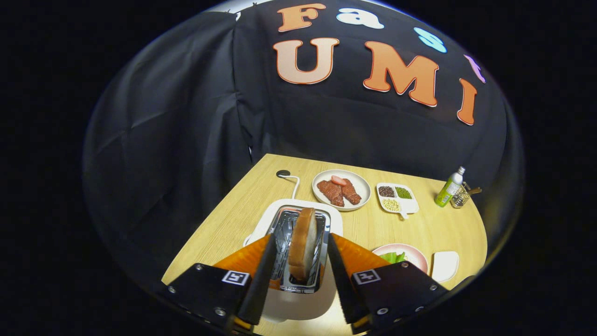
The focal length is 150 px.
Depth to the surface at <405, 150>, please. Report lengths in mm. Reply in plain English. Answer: The surface at <405, 150> appears at a camera distance of 618 mm.
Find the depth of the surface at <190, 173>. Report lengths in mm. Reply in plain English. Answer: The surface at <190, 173> appears at a camera distance of 588 mm.
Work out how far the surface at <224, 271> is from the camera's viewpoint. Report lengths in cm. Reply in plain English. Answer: In this image, the depth of the surface at <224, 271> is roughly 6.4 cm.
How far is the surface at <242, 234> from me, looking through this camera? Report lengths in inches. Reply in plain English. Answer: Measured from the camera, the surface at <242, 234> is 13.2 in away.
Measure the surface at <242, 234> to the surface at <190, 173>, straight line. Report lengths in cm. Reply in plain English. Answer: The straight-line distance between the surface at <242, 234> and the surface at <190, 173> is 49.3 cm.
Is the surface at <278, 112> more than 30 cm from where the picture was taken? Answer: Yes.
